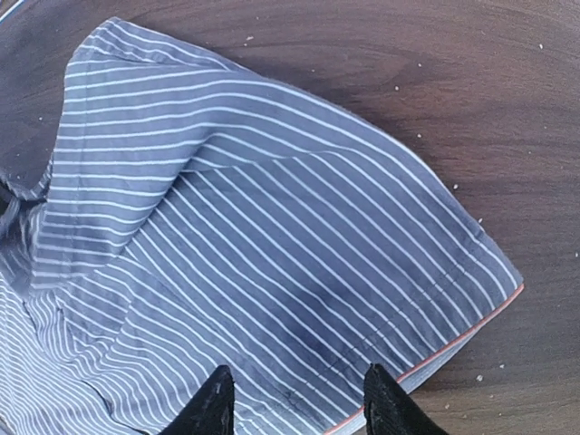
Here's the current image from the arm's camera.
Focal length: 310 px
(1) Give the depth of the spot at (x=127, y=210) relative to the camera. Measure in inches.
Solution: ~4.8in
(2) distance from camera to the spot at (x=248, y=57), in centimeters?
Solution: ~12.9cm
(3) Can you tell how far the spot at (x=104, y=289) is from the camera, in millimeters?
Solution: ~129mm
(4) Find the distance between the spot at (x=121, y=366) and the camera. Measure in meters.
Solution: ~0.127m
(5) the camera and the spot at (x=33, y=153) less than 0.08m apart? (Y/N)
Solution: N
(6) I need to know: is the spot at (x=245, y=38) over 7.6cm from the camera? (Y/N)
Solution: Y
